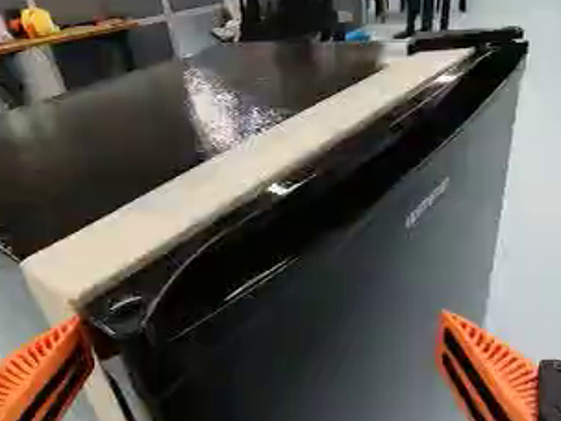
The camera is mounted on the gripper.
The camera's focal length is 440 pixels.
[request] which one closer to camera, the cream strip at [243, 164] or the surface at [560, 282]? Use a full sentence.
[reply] Between the cream strip at [243, 164] and the surface at [560, 282], the one more in the foreground is the cream strip at [243, 164].
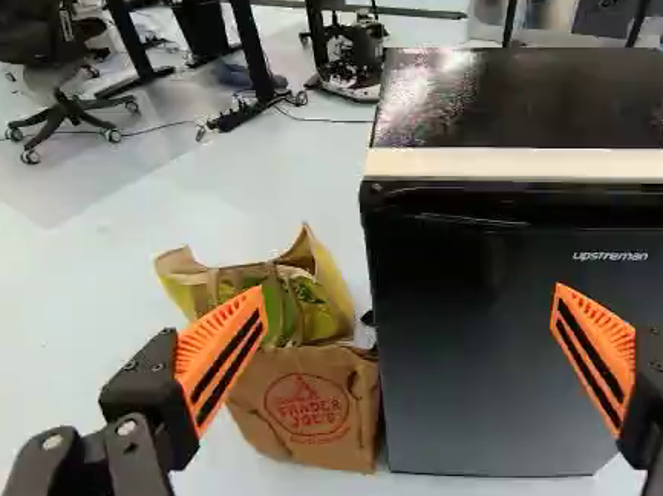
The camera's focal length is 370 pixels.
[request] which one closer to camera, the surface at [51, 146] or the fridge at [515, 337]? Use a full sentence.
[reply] Between the surface at [51, 146] and the fridge at [515, 337], the one more in the foreground is the fridge at [515, 337].
